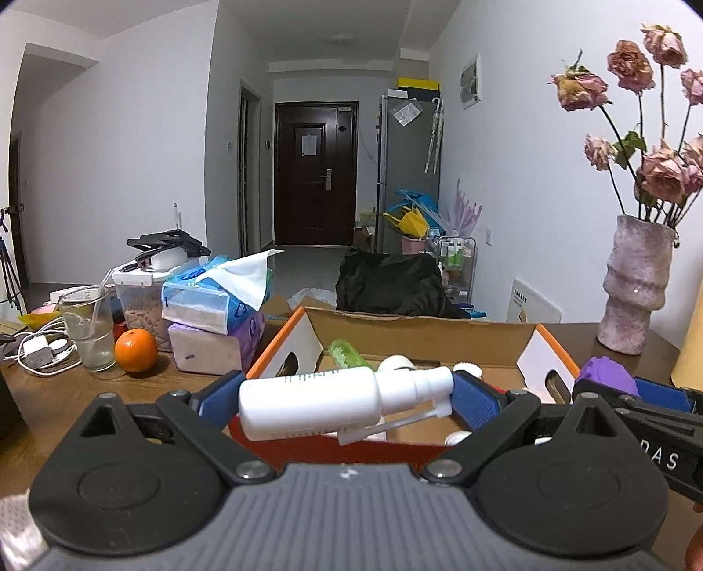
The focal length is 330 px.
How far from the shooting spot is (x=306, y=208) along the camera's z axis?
455.0 centimetres

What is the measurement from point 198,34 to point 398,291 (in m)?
2.667

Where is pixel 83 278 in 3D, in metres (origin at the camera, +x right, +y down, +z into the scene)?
(-2.704, -0.150, 2.515)

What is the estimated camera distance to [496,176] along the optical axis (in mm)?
1621

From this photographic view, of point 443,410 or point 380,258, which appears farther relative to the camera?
point 380,258

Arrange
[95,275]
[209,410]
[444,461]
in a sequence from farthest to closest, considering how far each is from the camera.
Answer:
[95,275] → [209,410] → [444,461]

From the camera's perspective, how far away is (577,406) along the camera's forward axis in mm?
79

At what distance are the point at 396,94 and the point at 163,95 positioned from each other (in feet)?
6.716

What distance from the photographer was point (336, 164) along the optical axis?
4354 mm

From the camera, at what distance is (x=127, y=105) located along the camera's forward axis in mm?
2046

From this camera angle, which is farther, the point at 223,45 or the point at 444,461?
the point at 223,45

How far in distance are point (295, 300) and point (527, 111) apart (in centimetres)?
175.5

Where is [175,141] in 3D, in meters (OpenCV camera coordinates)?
(-1.426, -1.242, 2.209)

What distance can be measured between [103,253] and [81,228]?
1.245 ft

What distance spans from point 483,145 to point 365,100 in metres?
2.937

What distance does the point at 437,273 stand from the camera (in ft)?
4.926

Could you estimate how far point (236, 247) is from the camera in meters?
3.296

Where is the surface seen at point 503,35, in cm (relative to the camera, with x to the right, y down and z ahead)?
(83.8, -140.8, 123.0)

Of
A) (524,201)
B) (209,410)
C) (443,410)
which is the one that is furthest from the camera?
(524,201)

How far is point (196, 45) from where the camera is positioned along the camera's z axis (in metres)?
1.936

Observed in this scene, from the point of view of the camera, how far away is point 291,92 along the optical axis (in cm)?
397.6

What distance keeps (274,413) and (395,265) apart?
1.435m

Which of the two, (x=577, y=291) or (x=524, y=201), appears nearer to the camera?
(x=577, y=291)
